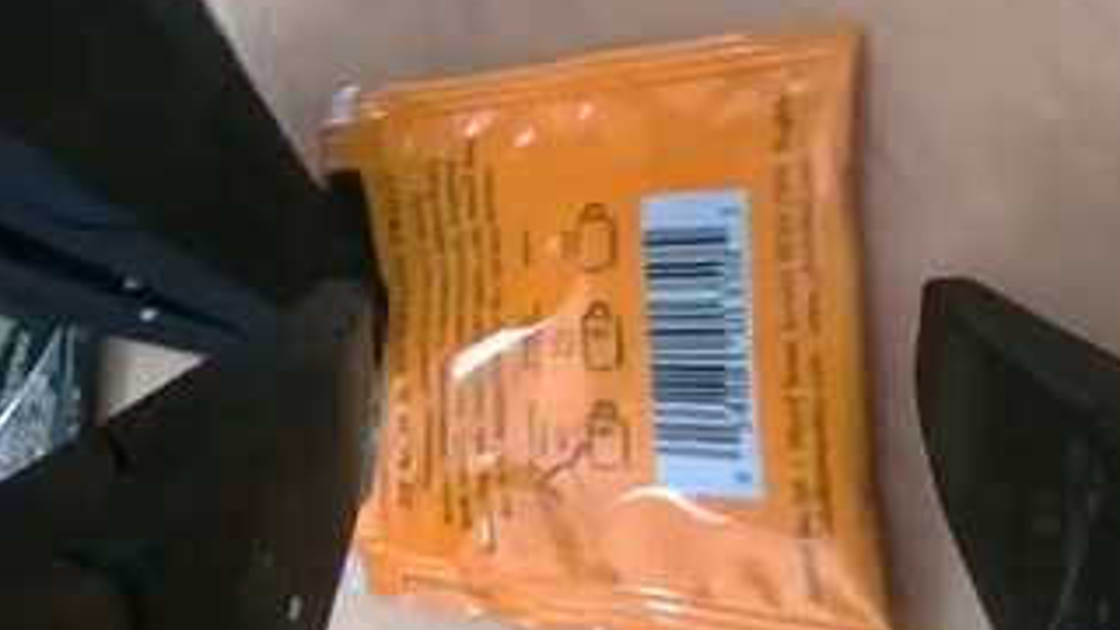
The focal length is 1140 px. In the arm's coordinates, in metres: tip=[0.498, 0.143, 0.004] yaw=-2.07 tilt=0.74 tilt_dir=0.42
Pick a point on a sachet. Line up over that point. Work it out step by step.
Sachet: at (628, 355)
Going straight down, the gripper lands at: (697, 344)
Gap right in the picture ≈ -0.008 m
Gap up in the picture ≈ -0.002 m
Picture right, in the arm's axes = (cos(yaw), sin(yaw)) = (cos(-2.07), sin(-2.07)) = (-0.479, -0.878)
Picture up, in the arm's axes = (-sin(yaw), cos(yaw)) = (0.878, -0.479)
Move = gap right · picture right + gap up · picture up = -0.008 · (-0.479, -0.878) + (-0.002) · (0.878, -0.479) = (0.002, 0.008) m
New position = tip + move = (0.498, 0.143) + (0.002, 0.008) = (0.500, 0.151) m
Length of the move = √(0.002² + 0.008²) = 0.008 m
Lined up to begin with (within 0.02 m)? 0.008 < 0.02, so yes
